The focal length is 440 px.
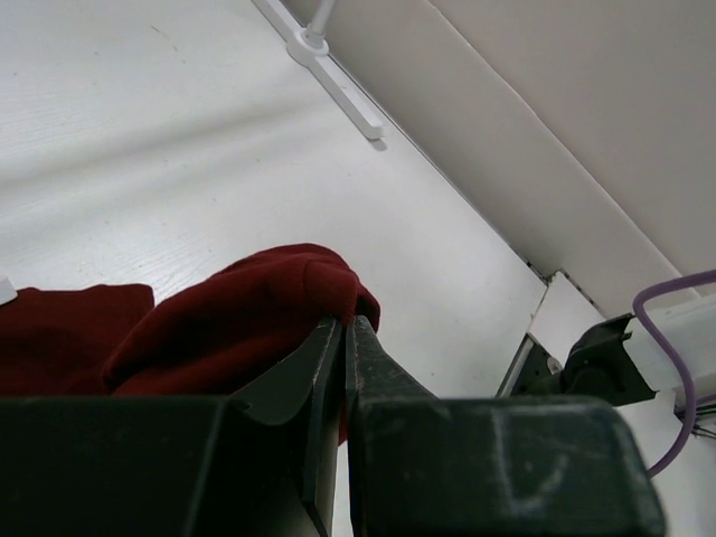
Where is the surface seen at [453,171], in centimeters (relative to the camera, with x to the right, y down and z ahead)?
(15.6, -17.4, 74.0)

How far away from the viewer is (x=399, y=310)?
0.482m

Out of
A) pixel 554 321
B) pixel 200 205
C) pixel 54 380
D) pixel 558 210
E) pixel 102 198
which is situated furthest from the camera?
pixel 558 210

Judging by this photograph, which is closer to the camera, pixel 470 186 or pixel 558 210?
pixel 558 210

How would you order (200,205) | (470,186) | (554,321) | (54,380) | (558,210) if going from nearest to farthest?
(54,380) → (200,205) → (554,321) → (558,210) → (470,186)

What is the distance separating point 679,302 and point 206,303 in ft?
2.352

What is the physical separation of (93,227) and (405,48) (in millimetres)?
552

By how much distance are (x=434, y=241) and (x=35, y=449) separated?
22.50 inches

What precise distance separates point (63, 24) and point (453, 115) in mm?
520

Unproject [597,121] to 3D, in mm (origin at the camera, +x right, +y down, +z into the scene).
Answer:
(329, -214, 603)

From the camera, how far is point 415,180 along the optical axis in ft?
2.104

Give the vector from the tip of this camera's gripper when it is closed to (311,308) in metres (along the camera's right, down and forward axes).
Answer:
(-0.011, -0.005, 0.001)

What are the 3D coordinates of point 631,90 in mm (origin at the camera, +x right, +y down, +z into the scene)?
(355, -242, 568)

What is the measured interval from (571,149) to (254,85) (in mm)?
454

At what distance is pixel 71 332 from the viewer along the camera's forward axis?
27.5 centimetres

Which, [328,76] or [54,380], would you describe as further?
[328,76]

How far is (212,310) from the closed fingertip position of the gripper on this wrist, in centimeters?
5.3

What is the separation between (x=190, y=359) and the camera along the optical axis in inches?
6.63

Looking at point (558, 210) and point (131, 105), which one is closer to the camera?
point (131, 105)

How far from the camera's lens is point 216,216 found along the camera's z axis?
0.416 m

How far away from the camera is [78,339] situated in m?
0.275

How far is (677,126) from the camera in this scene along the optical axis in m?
0.559

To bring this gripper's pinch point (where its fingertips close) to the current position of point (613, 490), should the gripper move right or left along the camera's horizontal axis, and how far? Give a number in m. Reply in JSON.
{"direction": "right", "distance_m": 0.023}

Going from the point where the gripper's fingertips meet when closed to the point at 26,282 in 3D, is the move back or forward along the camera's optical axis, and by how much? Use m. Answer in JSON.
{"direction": "forward", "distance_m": 0.150}

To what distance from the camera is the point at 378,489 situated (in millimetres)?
30

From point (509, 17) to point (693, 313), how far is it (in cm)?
46.9

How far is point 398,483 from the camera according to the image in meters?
0.030
